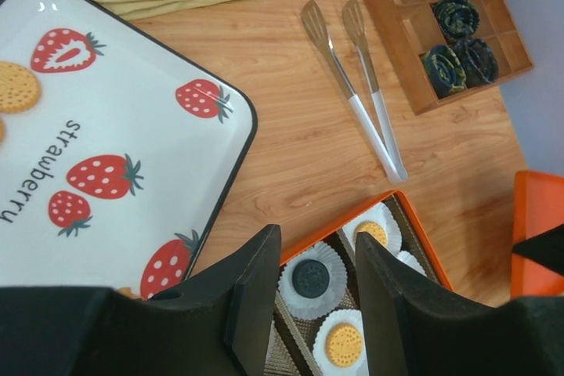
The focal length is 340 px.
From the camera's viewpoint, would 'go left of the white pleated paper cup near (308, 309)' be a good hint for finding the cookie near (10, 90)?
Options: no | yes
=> yes
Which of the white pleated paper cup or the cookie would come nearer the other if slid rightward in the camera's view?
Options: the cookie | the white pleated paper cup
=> the cookie
